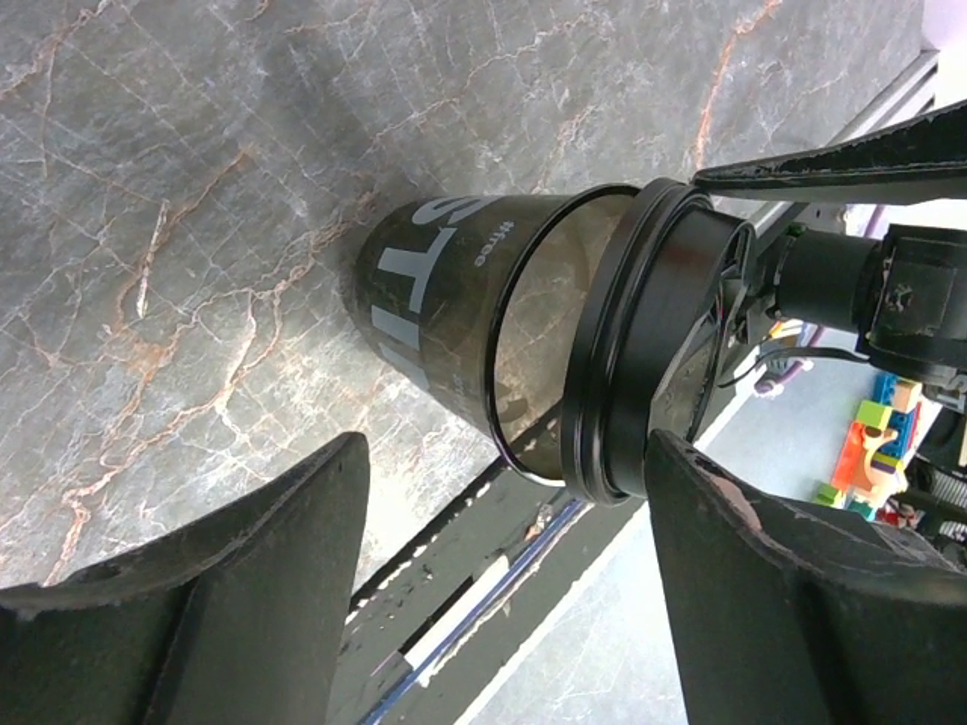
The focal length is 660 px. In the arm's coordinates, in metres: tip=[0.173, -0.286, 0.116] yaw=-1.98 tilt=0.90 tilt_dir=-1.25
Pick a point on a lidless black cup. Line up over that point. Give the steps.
Lidless black cup: pixel (473, 263)
Where the gripper would land: (289, 344)
Error right in the image ≈ 0.020 m
Error up in the image ≈ 0.035 m
Image right, in the arm's axes = (cos(yaw), sin(yaw)) = (cos(-1.98), sin(-1.98)) = (-0.398, -0.917)
Image up, in the arm's axes = (-sin(yaw), cos(yaw)) = (0.917, -0.398)
Move = error right × image right + error up × image up = 0.020 × (-0.398, -0.917) + 0.035 × (0.917, -0.398) = (0.024, -0.032) m
New position = tip + move = (0.173, -0.286) + (0.024, -0.032) = (0.197, -0.318) m
Distance to move = √(0.024² + (-0.032)²) = 0.040 m
Lined up before the move (within 0.02 m)? 0.040 ≥ 0.02, so no
